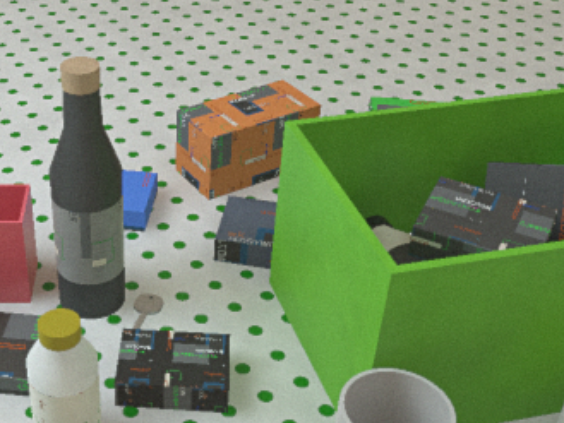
The point at (372,201) sits 81 centimetres from the camera.
Measured from the camera, the box located at (477,221) is 71 centimetres away.
The distance from the camera to the point at (410,177) comes out to 81 centimetres.
The distance between the lens and the point at (136,136) is 103 centimetres.
